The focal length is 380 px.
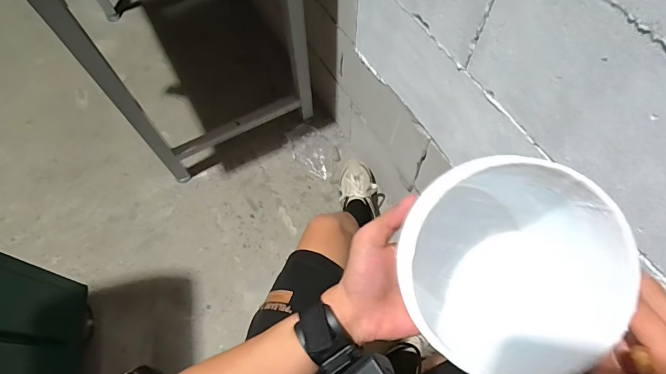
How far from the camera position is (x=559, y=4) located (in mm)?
403

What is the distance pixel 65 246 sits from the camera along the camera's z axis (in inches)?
36.58

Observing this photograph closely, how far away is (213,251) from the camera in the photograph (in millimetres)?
974

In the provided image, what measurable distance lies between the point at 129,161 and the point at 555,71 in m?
1.09

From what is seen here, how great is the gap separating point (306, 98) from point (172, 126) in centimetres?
39.5

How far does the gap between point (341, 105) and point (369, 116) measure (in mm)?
155

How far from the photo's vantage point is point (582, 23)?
0.39m

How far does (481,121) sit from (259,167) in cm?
67.7

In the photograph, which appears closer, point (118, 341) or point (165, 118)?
point (118, 341)

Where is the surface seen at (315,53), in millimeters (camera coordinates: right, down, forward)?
(-49, -373, 1065)

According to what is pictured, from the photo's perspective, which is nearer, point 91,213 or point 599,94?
point 599,94

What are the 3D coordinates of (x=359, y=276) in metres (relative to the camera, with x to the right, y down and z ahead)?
(0.022, 0.074, 0.317)

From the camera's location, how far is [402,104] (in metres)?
0.79

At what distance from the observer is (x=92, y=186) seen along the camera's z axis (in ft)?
3.10

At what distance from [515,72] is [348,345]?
401 mm

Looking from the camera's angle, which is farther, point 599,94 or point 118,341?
point 118,341

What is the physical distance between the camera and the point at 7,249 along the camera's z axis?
887 mm

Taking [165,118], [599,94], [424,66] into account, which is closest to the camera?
[599,94]

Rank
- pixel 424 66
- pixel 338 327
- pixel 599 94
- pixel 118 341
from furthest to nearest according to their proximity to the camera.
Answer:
pixel 118 341
pixel 424 66
pixel 599 94
pixel 338 327

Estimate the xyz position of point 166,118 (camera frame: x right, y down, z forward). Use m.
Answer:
(-0.482, -0.199, 1.106)

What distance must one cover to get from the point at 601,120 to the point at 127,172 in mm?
1074

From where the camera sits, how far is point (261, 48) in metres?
1.44

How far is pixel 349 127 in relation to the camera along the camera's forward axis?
111.2cm
